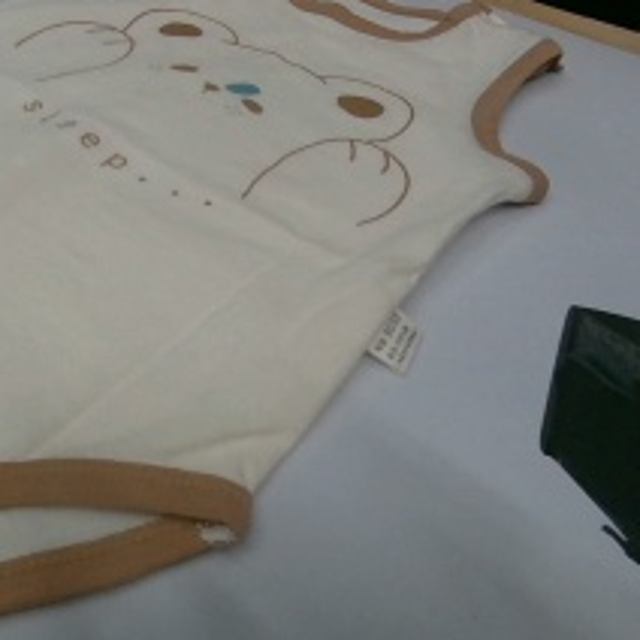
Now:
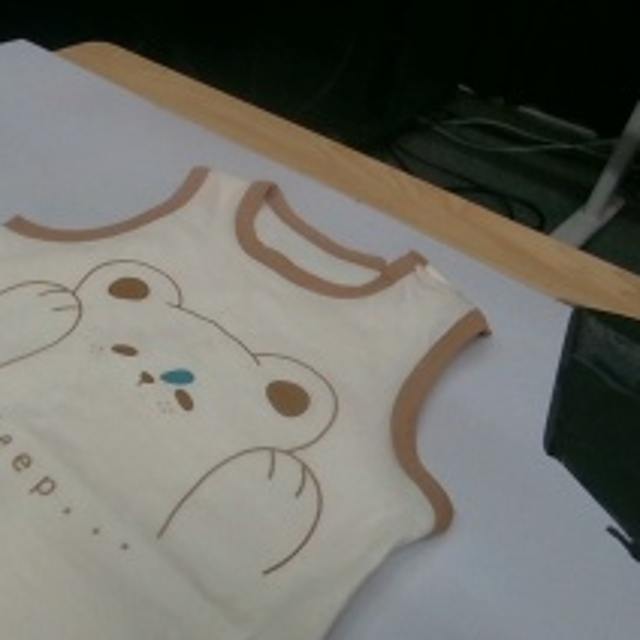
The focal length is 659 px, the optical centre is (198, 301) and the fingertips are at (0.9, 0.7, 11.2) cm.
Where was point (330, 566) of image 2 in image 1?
[428, 218]
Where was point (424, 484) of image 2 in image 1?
[513, 161]
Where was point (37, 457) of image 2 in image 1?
[105, 137]
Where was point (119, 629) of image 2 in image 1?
[212, 259]
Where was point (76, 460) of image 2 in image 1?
[147, 143]
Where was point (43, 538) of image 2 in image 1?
[121, 197]
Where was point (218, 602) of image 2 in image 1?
[314, 241]
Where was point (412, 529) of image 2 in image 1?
[509, 187]
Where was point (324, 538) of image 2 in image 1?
[418, 200]
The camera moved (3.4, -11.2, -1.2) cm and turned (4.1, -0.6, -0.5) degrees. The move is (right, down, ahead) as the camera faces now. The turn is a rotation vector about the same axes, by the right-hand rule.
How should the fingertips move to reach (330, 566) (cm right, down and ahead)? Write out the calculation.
In image 1: (428, 218)
Lens distortion: small
With the camera's turn undone = (428, 218) rotated by (-4.1, 0.6, 0.5) degrees = (435, 267)
Shift in y = 267 - 566 = -299 px
Pixels from centre = 267 - 301 = -34 px
Depth = (focal length * move down - pixels from centre * move ahead) / shift = (659 * (-11.2) - (-34) * (-1.2)) / (-299) = (-7380.8 - 40.8) / (-299) = -7421.6 / (-299) = 24.8 cm
Right of the camera = (x - centre x) * depth / focal length = (330 - 198) * 24.8 / 659 = 5.0 cm
Down from the camera = (y - centre y) * depth / focal length = (566 - 301) * 24.8 / 659 = 10.0 cm
Offset = (right, down, depth) - fingertips = (5.0, 10.0, 24.8) - (0.9, 0.7, 11.2) = (4.1, 9.3, 13.6) cm
Would the fingertips close on that exact spot? no
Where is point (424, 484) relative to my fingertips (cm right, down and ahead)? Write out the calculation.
In image 1: (513, 161)
Lens distortion: small
With the camera's turn undone = (513, 161) rotated by (-4.1, 0.6, 0.5) degrees = (519, 212)
Shift in y = 212 - 484 = -272 px
Pixels from centre = 212 - 301 = -89 px
Depth = (focal length * move down - pixels from centre * move ahead) / shift = (659 * (-11.2) - (-89) * (-1.2)) / (-272) = (-7380.8 - 106.8) / (-272) = -7487.6 / (-272) = 27.5 cm
Right of the camera = (x - centre x) * depth / focal length = (424 - 198) * 27.5 / 659 = 9.4 cm
Down from the camera = (y - centre y) * depth / focal length = (484 - 301) * 27.5 / 659 = 7.6 cm
Offset = (right, down, depth) - fingertips = (9.4, 7.6, 27.5) - (0.9, 0.7, 11.2) = (8.5, 6.9, 16.3) cm
Would the fingertips close on that exact spot? no
